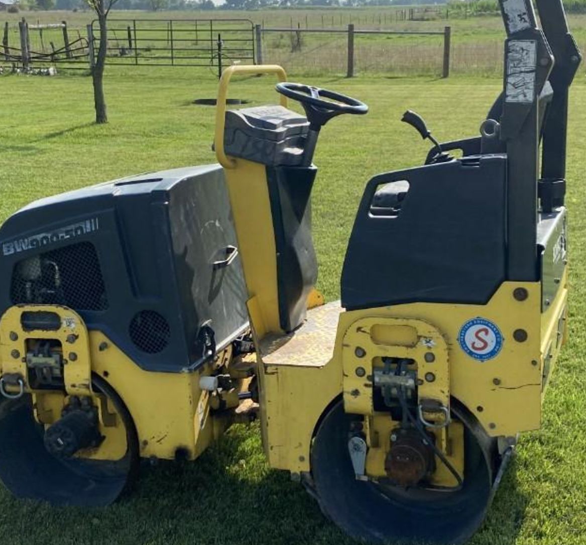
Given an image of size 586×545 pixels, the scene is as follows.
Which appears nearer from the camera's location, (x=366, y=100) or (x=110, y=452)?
(x=110, y=452)

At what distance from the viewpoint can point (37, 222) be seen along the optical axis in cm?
335

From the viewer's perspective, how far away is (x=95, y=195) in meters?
3.28

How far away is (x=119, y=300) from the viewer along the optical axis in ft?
10.6

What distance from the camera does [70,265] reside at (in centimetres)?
333

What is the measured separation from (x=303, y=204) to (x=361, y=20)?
67.7m

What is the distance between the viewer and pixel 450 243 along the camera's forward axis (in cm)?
272

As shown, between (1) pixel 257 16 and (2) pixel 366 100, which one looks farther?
(1) pixel 257 16

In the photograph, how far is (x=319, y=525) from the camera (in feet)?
10.7

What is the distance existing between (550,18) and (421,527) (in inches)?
76.5

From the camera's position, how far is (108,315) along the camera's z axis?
3.26m

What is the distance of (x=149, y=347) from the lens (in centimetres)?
325

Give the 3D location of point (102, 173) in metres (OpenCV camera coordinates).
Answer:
(-2.09, -1.09, 9.75)

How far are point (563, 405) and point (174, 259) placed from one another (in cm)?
209

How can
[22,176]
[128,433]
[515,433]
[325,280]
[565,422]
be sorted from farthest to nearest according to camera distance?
[22,176] > [325,280] > [565,422] > [128,433] > [515,433]

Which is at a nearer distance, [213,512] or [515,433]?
[515,433]

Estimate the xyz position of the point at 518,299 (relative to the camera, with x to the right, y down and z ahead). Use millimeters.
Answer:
(692, 83, 2697)

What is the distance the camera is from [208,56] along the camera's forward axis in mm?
26182

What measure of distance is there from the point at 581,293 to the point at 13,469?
3728 millimetres

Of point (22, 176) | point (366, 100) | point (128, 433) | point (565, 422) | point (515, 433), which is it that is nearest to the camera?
point (515, 433)

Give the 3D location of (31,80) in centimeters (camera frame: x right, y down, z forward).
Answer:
(-669, -492, 2271)

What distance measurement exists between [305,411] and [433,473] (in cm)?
49

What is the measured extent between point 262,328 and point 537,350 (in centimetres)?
107
